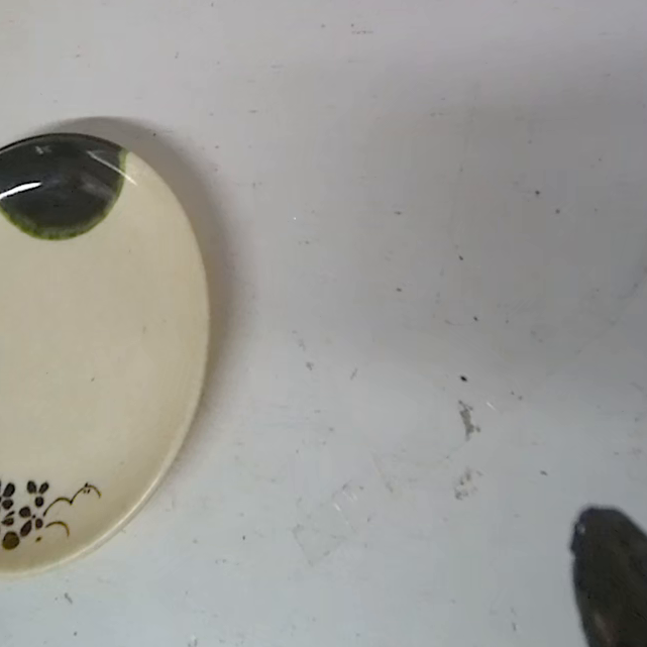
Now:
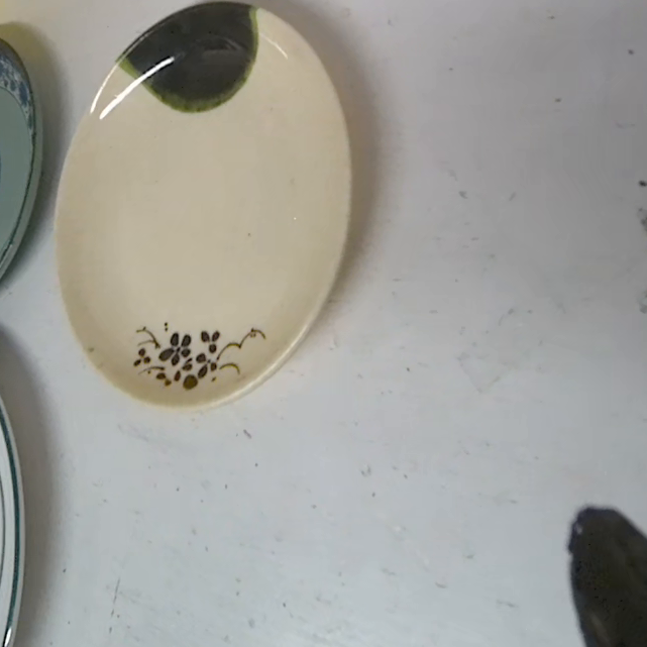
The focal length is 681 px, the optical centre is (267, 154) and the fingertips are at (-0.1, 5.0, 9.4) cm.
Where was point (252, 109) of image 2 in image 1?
[110, 247]
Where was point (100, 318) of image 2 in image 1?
out of view
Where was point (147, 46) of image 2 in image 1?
[2, 163]
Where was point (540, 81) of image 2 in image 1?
[385, 269]
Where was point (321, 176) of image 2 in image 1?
[177, 330]
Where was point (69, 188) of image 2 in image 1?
out of view
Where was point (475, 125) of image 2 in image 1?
[325, 301]
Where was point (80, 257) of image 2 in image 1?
out of view
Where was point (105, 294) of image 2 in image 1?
out of view
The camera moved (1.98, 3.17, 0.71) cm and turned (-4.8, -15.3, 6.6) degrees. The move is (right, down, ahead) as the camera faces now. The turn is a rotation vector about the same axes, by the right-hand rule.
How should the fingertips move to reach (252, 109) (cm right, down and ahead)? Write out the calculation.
Same point in image 1: (110, 247)
Lens distortion: small, but non-square pixels can throw off triangulation
Depth ≈ 27.6 cm
Right of the camera = (x - centre x) * depth / focal length = (252 - 267) * 27.6 / 681 = -0.6 cm
Down from the camera = (y - centre y) * depth / focal length = (109 - 154) * 27.6 / 681 = -1.8 cm
From the fingertips = (right, down, depth) - fingertips = (-0.6, -1.8, 27.6) - (-0.1, 5.0, 9.4) = (-0.5, -6.8, 18.2) cm
Is that point where the fingertips would close? no
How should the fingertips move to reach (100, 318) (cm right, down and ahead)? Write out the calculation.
Same point in image 1: out of view, so can't triangulate
Depth ≈ 29.0 cm
Right of the camera ≈ -7.2 cm
Down from the camera ≈ 6.6 cm
From the fingertips = (right, down, depth) - fingertips = (-7.2, 6.6, 29.0) - (-0.1, 5.0, 9.4) = (-7.1, 1.6, 19.6) cm
Is that point where the fingertips would close? no
